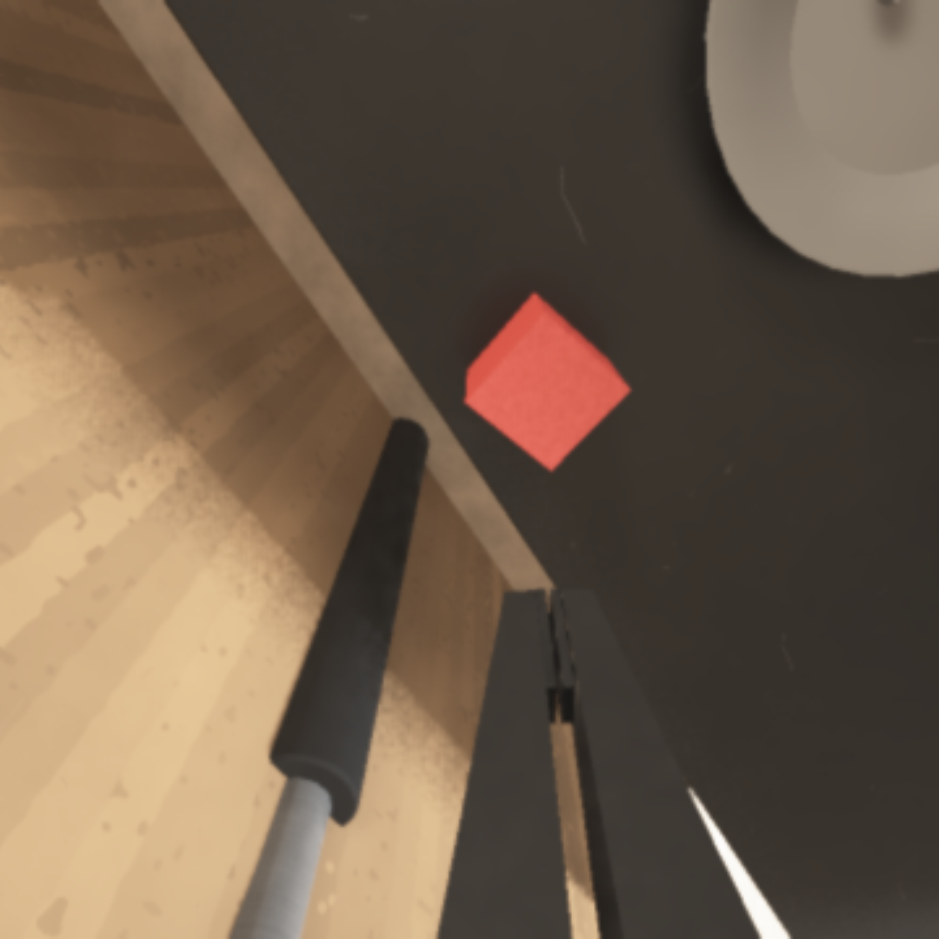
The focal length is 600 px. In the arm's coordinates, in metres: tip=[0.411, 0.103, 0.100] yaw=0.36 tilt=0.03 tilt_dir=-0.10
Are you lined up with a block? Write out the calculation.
Block: at (543, 384)
Going straight down, the gripper lands at: (513, 398)
Offset right in the image: about 0.014 m
Offset up in the image: about 0.005 m
Image right, in the arm's axes = (cos(yaw), sin(yaw)) = (cos(0.36), sin(0.36)) = (0.936, 0.352)
Image up, in the arm's axes = (-sin(yaw), cos(yaw)) = (-0.352, 0.936)
Move = offset right * image right + offset up * image up = 0.014 * (0.936, 0.352) + 0.005 * (-0.352, 0.936) = (0.011, 0.010) m
Goal = tip + move = (0.411, 0.103) + (0.011, 0.010) = (0.422, 0.113) m
Length of the move = sqrt(0.011^2 + 0.010^2) = 0.015 m
Lined up (within 0.02 m)? 0.015 < 0.02, so yes
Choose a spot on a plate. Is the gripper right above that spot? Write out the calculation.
Plate: at (927, 116)
Going straight down, the gripper lands at: (513, 398)
Offset right in the image: about 0.194 m
Offset up in the image: about 0.114 m
Image right, in the arm's axes = (cos(yaw), sin(yaw)) = (cos(0.36), sin(0.36)) = (0.936, 0.352)
Image up, in the arm's axes = (-sin(yaw), cos(yaw)) = (-0.352, 0.936)
Move = offset right * image right + offset up * image up = 0.194 * (0.936, 0.352) + 0.114 * (-0.352, 0.936) = (0.141, 0.175) m
Goal = tip + move = (0.411, 0.103) + (0.141, 0.175) = (0.552, 0.278) m
Length of the move = sqrt(0.141^2 + 0.175^2) = 0.225 m
Lined up (within 0.02 m)? 0.225 >= 0.02, so no
